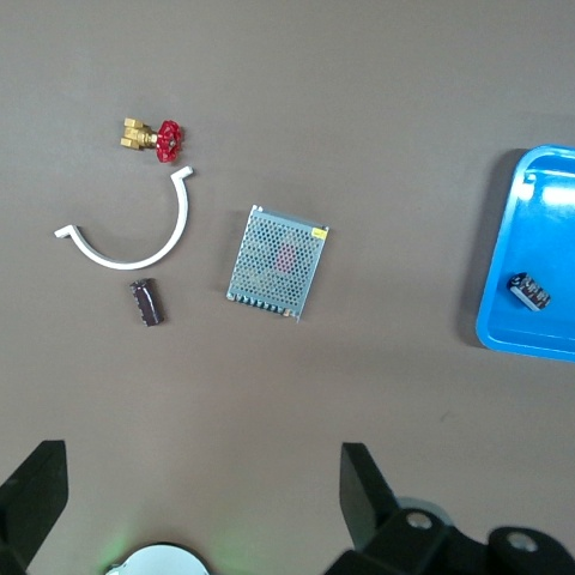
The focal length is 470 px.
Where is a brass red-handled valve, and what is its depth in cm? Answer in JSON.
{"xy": [139, 137], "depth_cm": 58.1}
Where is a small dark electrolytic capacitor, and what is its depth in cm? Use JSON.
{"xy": [141, 288], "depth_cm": 62.1}
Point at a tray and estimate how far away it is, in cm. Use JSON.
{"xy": [555, 236], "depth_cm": 60.4}
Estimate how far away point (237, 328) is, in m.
0.647
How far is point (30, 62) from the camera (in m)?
0.591
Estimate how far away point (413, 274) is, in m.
0.623
